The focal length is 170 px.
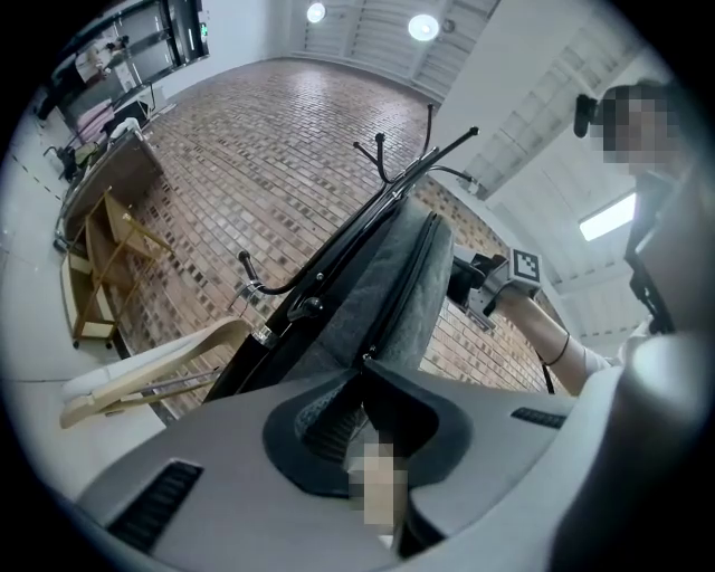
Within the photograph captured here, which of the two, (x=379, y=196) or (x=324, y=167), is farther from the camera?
(x=324, y=167)

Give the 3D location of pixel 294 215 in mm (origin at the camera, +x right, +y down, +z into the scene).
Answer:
(-370, -395, 884)

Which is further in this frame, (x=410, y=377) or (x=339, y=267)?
(x=339, y=267)

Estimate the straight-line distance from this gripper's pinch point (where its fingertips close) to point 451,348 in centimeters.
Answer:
97.0

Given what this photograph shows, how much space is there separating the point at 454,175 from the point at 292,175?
1.29 metres

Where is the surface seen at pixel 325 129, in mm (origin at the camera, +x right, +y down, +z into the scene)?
(-297, -1369, 1156)

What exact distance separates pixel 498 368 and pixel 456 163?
1569mm

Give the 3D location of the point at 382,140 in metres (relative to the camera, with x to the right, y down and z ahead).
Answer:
(0.045, -0.280, 0.266)

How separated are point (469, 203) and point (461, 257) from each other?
140.2 cm

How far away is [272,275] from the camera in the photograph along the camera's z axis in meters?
0.78

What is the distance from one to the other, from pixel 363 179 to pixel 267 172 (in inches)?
25.90

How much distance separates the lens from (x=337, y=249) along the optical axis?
0.27 metres

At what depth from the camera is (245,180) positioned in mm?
881

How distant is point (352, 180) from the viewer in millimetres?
1035

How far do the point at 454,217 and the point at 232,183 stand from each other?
5.215 feet

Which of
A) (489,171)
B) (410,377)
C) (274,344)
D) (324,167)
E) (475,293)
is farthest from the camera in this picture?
(489,171)

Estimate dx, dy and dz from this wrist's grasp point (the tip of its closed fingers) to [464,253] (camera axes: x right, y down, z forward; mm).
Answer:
(180, -110, 162)

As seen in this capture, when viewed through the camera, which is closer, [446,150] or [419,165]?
[446,150]

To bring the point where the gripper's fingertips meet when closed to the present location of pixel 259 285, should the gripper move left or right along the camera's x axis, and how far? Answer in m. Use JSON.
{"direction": "left", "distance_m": 0.174}

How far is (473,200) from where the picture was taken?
126.5 centimetres

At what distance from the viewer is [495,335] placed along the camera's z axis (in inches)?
37.28

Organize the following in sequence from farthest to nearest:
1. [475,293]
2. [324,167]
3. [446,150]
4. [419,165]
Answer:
[324,167] > [419,165] > [446,150] > [475,293]

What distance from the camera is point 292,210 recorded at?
0.89 m

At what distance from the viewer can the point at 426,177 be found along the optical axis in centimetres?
121.0

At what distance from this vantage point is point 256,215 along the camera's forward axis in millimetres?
840

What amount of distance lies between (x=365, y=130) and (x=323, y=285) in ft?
5.81

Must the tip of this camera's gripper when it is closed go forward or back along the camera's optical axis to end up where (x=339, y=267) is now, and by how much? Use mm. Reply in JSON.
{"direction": "forward", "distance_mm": 151}
